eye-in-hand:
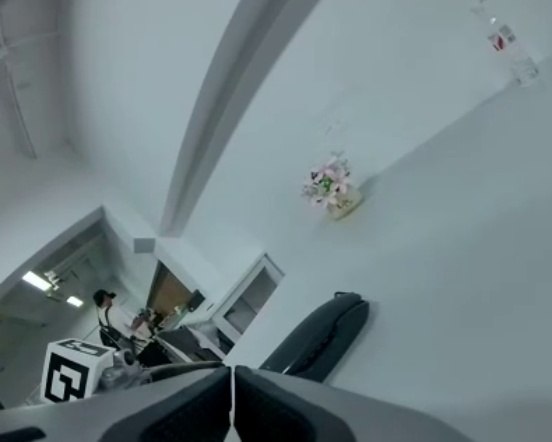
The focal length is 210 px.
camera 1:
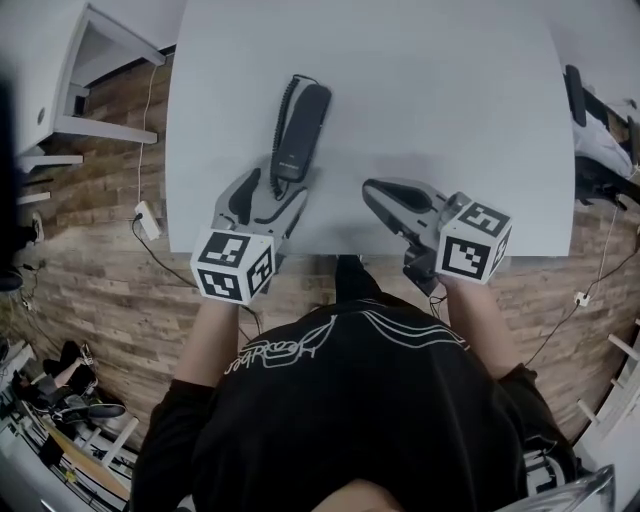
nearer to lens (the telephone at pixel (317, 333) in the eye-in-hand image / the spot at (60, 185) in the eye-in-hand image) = telephone at pixel (317, 333) in the eye-in-hand image
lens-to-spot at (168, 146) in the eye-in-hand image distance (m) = 1.030
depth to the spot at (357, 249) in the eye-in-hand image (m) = 0.442
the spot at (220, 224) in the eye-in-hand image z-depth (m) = 1.431
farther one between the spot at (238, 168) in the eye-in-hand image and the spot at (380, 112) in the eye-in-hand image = spot at (238, 168) in the eye-in-hand image
